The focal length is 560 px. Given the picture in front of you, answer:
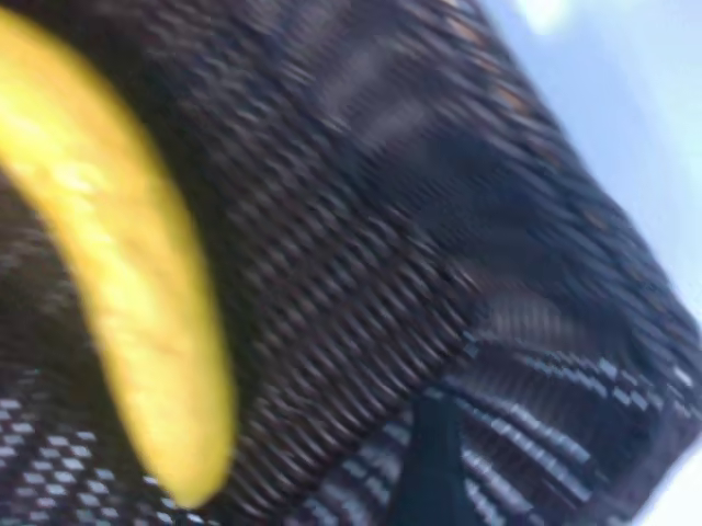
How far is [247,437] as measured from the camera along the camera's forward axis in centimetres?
21.4
